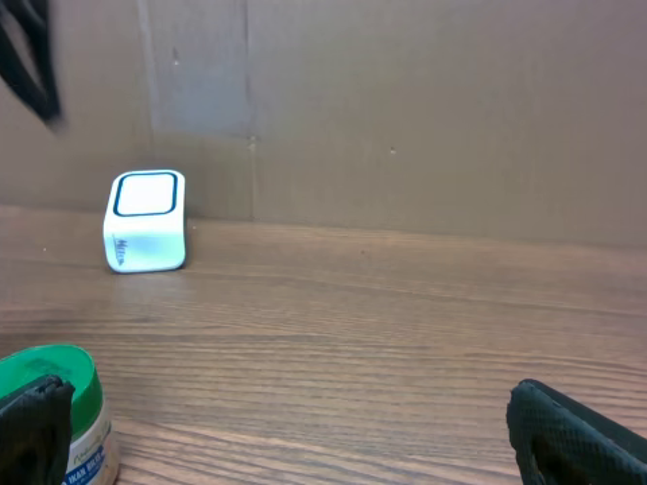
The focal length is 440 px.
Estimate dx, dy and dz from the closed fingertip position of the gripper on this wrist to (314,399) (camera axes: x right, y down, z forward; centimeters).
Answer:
(-0.2, 8.8, 24.7)

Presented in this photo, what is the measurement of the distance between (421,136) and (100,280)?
1.425 ft

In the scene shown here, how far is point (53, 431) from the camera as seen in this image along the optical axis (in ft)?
0.28

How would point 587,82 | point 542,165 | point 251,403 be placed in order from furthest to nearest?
point 542,165 > point 587,82 > point 251,403

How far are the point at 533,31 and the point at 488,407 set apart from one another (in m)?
0.42

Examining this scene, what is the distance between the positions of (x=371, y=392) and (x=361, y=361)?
0.04 m

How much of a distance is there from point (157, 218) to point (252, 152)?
180 mm

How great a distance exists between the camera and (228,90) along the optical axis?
1.908ft

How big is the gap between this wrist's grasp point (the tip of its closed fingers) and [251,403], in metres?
0.26

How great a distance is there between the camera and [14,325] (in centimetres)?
40.8

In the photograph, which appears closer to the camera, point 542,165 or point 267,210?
point 542,165

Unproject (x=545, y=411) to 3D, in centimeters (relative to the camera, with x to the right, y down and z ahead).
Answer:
(4.2, 3.2, 8.4)

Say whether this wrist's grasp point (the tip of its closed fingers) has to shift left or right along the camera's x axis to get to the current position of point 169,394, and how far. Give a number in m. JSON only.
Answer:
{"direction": "left", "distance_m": 0.117}

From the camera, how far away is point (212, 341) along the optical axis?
40.0cm

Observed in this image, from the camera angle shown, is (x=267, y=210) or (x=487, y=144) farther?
(x=267, y=210)

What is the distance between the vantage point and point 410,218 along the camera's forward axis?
0.63 meters

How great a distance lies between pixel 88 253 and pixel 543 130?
0.60m

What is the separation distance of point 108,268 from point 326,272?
10.39 inches

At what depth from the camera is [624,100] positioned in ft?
1.75

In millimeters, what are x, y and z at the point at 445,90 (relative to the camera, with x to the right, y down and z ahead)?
(151, -189, 551)

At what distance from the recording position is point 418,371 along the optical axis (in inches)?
14.79

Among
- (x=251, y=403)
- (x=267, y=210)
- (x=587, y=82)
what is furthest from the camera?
(x=267, y=210)

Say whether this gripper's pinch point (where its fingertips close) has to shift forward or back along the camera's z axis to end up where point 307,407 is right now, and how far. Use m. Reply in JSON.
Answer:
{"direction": "forward", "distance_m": 0.240}

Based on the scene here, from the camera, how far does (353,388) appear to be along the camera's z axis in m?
0.35

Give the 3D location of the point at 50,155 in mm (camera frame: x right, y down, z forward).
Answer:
(-426, -136, 656)

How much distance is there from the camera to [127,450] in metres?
0.29

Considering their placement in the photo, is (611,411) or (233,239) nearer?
(611,411)
